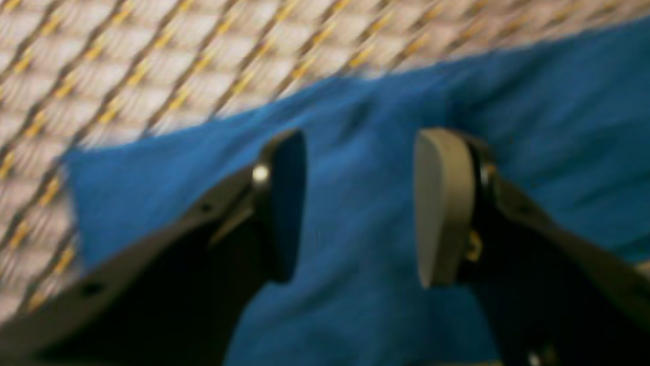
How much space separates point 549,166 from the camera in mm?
210

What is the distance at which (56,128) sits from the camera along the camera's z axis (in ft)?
0.696

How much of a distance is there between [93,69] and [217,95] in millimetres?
68

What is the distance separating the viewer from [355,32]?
0.215 meters

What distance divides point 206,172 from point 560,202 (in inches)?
8.21

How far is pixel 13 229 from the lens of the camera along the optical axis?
20.8 cm

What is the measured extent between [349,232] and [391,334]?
0.060 metres

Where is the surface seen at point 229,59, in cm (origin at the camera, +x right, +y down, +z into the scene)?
(-5.4, -7.1, 21.5)

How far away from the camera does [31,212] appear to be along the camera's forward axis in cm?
20.9

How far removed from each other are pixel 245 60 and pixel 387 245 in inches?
5.23

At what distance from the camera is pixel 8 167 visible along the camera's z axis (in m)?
0.210

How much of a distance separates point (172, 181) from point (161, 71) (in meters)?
0.063

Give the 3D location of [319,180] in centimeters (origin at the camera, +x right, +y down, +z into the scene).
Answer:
(-0.2, -0.1, 21.0)

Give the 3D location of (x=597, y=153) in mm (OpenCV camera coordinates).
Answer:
(170, -18, 209)

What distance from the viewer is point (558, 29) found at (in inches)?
8.51

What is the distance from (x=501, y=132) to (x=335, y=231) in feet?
0.385

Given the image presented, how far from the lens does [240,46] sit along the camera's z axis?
8.47 inches

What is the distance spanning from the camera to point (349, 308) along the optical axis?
20.1 centimetres
